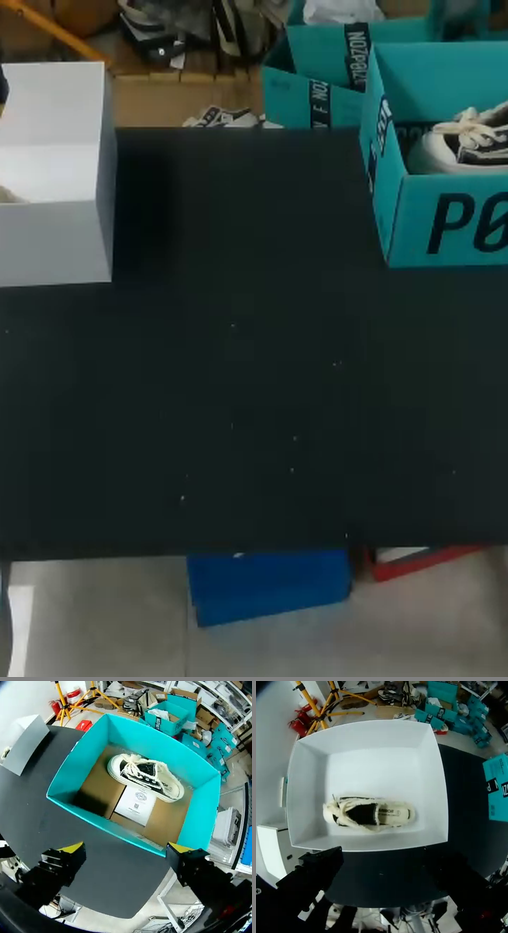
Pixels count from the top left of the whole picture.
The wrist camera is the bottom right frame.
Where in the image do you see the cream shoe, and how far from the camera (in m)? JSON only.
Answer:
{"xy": [368, 814], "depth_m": 0.279}

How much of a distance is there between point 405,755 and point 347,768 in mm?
197

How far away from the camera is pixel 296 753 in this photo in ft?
0.715

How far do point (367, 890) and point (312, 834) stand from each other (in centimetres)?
29.0

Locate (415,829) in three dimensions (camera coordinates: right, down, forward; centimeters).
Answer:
(10.7, 7.3, 33.8)

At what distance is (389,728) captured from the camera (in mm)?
238

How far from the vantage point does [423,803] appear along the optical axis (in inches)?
13.38

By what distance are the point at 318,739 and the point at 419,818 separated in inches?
15.64

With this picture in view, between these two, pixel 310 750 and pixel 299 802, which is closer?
pixel 299 802

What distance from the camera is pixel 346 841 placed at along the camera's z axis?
27.1cm

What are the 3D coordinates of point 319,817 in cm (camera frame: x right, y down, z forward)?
(-21.4, 3.4, 33.9)

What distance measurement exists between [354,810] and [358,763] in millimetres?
169

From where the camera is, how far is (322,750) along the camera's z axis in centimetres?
30.3

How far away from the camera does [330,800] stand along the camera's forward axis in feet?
1.119

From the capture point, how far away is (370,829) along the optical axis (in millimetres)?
274

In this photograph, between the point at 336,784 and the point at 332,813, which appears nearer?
the point at 332,813

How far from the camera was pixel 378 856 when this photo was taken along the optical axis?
0.340 metres

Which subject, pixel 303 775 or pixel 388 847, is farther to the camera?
pixel 303 775
